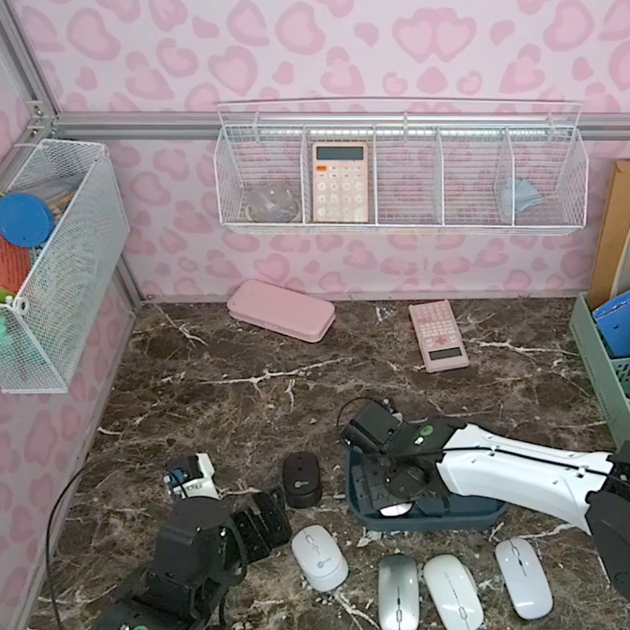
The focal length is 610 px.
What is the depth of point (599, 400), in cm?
106.2
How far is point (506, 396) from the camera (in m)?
1.080
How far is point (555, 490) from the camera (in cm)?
55.2
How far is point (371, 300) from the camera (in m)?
1.240
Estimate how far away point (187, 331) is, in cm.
118.1
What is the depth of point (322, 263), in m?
1.211
